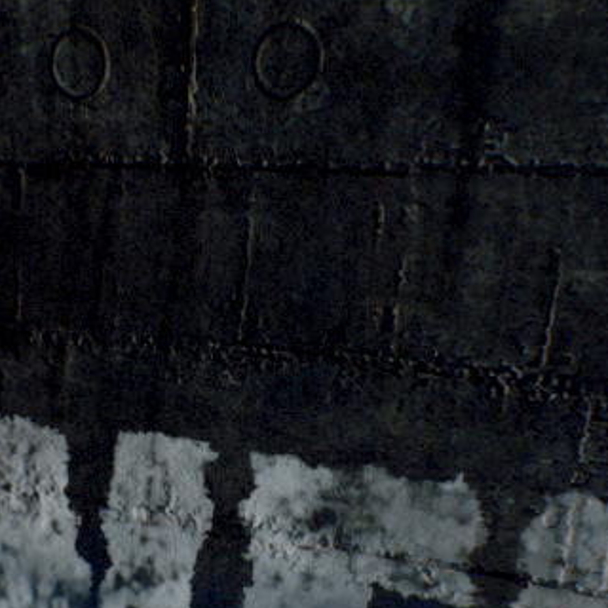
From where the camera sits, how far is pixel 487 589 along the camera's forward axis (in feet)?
3.47

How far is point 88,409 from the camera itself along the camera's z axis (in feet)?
3.79

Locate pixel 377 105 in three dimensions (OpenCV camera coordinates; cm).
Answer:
(11, -32, 110)

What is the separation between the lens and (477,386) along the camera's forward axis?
42.7 inches

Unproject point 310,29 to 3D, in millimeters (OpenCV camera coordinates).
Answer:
(0, -443, 1094)

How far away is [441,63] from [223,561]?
94 centimetres

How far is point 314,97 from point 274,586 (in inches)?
34.6

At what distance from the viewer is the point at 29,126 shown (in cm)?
117

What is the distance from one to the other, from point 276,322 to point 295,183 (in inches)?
9.7

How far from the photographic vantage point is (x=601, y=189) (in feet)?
3.53

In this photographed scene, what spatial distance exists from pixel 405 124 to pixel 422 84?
6 cm

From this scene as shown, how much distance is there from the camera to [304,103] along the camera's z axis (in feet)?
3.64

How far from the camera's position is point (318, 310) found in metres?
1.12

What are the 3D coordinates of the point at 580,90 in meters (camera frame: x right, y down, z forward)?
(0.41, -0.31, 1.06)

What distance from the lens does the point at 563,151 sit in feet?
3.53

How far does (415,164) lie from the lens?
1.10m

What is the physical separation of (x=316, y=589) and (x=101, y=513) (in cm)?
45

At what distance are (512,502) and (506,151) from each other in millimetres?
580
